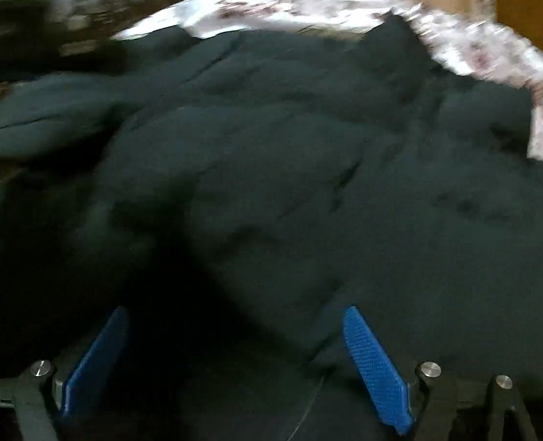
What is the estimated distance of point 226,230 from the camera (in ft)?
0.500

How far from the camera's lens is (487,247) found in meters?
0.157

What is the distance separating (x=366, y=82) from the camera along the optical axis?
23.0 cm

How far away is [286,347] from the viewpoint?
128mm

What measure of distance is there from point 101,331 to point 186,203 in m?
0.094

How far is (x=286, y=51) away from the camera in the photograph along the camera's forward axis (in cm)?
25.1

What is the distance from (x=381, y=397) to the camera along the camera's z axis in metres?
0.074

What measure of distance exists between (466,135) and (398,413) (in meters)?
0.232

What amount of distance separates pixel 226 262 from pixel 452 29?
899 millimetres

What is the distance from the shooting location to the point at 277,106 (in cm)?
21.1

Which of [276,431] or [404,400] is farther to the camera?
[276,431]

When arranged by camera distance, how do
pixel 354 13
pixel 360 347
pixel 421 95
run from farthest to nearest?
1. pixel 354 13
2. pixel 421 95
3. pixel 360 347

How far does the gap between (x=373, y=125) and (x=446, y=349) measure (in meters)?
0.166

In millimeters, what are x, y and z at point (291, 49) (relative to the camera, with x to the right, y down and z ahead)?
(24, -163, 253)

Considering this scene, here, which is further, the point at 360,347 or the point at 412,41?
the point at 412,41

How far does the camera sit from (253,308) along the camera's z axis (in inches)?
5.32

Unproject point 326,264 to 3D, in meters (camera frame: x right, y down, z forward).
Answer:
(0.028, 0.022, 0.149)

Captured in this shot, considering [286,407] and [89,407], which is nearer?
[89,407]

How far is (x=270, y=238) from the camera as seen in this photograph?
154mm

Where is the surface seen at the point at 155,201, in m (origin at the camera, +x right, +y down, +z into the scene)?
(-0.064, -0.011, 0.158)

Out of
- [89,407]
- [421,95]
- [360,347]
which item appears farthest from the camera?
[421,95]

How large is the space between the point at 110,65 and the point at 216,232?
0.852ft

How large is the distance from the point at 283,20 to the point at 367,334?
42.1 cm
